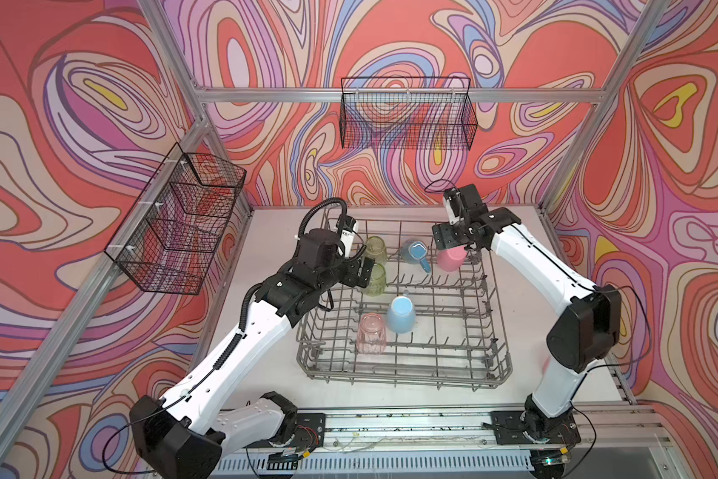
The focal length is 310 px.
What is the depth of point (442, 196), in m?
1.251
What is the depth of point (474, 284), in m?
0.946
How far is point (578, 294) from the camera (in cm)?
48.6
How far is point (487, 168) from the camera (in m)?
1.158
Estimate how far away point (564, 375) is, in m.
0.552
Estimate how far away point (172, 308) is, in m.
0.835
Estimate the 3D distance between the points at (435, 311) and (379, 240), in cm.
26.9
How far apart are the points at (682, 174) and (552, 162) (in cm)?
46.6
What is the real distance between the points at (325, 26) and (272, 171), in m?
0.521
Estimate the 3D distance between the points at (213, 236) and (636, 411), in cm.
112.7
